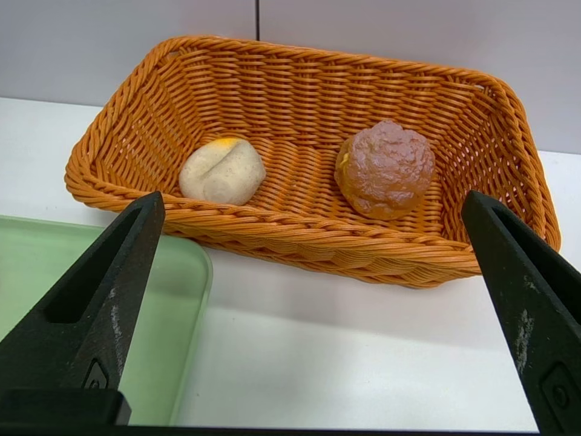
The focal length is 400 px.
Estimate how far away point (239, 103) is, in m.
0.36
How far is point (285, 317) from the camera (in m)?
0.28
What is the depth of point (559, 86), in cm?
34.4
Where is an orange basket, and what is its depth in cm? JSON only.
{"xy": [281, 95], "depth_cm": 35.3}
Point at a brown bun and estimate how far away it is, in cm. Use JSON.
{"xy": [384, 171], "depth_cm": 28.2}
